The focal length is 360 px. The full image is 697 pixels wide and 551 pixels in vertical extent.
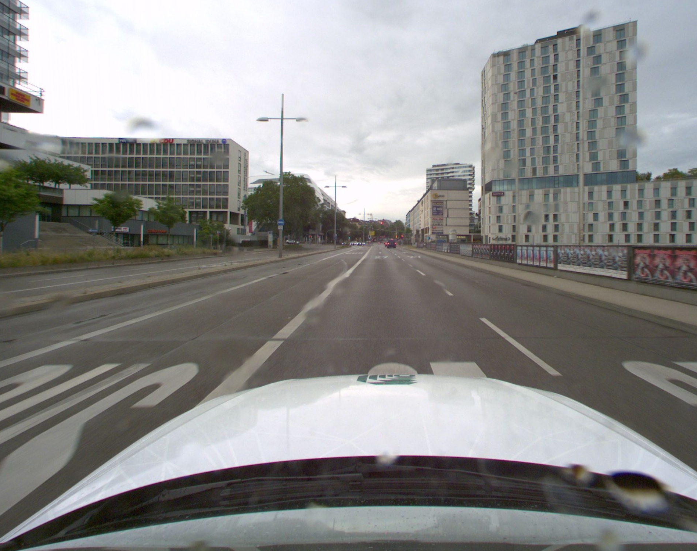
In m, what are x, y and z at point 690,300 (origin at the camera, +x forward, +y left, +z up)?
(7.07, -7.35, -0.54)

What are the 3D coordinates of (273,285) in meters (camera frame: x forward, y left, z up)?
(13.61, 2.67, -0.29)

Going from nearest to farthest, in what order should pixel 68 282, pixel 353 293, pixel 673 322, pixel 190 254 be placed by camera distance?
pixel 673 322
pixel 353 293
pixel 68 282
pixel 190 254

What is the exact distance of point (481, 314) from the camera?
732 cm

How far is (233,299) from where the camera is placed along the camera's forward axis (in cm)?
1033

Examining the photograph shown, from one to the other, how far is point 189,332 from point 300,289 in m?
5.66

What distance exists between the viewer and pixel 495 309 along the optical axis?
7811mm

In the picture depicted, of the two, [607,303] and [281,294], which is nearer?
[607,303]

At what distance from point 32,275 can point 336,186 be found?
54.1 meters

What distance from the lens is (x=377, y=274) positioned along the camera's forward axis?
1733cm

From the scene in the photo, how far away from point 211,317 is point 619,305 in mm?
8749

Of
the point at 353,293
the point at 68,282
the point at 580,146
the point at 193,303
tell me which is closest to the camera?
the point at 193,303

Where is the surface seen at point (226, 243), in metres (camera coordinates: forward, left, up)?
(82.29, 26.68, 7.46)

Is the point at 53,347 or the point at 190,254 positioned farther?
the point at 190,254

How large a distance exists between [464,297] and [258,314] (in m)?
5.31

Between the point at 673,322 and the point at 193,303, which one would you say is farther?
the point at 193,303

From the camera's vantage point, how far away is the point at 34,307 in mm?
9050

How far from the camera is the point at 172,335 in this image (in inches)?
255

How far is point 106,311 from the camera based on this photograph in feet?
29.9

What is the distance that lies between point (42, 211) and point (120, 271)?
5.84 meters

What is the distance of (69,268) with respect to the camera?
24745 millimetres

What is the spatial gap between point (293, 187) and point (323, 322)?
238 ft

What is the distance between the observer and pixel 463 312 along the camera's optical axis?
25.0ft
